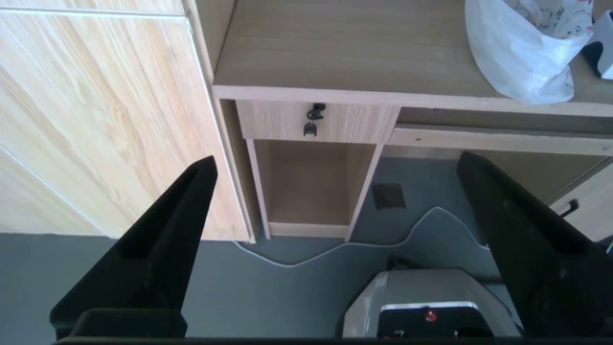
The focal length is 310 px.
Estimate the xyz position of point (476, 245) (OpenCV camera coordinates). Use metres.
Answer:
(0.622, 0.242, 1.102)

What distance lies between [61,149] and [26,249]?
706mm

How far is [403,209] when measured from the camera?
3.828ft

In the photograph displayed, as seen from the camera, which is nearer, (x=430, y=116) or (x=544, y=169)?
(x=430, y=116)

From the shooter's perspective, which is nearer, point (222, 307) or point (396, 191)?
point (222, 307)

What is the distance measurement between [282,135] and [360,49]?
218 mm

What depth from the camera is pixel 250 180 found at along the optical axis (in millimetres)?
827

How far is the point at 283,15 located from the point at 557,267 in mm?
655

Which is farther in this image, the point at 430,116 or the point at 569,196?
the point at 569,196

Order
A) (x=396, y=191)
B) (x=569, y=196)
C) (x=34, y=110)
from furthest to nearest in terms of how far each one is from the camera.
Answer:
1. (x=396, y=191)
2. (x=569, y=196)
3. (x=34, y=110)

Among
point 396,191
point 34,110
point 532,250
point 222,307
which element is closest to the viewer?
point 532,250

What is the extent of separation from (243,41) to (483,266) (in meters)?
1.05

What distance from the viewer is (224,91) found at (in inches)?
19.77

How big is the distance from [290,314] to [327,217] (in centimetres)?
33.0

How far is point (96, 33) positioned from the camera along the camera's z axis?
1.369ft

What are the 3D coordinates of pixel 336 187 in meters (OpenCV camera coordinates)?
(0.114, 0.031, 1.089)

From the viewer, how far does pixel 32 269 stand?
1024 millimetres

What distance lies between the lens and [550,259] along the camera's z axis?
0.08 meters

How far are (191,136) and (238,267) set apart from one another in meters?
0.60

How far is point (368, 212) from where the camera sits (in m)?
1.16

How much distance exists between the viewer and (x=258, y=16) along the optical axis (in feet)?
2.01

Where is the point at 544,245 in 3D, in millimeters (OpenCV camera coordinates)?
(68, 19, 86)

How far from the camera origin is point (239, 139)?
0.67m
